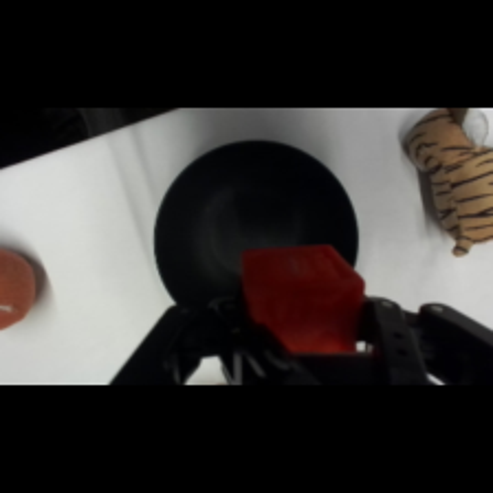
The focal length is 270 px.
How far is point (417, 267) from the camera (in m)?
0.289
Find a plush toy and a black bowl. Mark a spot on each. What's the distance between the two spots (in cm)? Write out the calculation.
Plush toy: pixel (18, 287), depth ≈ 26.7 cm
Black bowl: pixel (234, 199), depth ≈ 28.1 cm
Difference across the image ≈ 23.5 cm
Depth difference = 28.1 - 26.7 = 1.4 cm
Total distance = √(difference across the image² + depth difference²) = √(23.5² + 1.4²) = 23.5 cm
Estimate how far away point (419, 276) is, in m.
0.291
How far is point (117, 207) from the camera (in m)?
0.289
